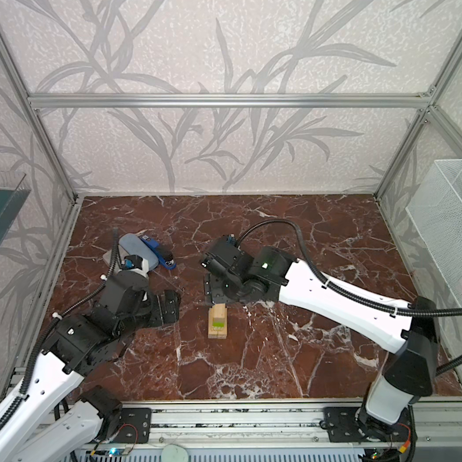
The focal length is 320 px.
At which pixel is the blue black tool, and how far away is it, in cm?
(165, 256), 101.2 cm
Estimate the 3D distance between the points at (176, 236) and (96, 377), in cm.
49.1
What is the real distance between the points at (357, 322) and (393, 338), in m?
0.05
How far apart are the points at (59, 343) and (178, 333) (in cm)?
46.1
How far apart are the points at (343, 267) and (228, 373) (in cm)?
49.7
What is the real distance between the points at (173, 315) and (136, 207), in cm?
64.5
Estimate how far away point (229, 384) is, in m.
0.81
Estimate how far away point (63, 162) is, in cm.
115.9
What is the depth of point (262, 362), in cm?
85.0
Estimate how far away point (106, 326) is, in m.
0.53
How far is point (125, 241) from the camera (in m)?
1.07
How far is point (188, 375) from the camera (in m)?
0.83
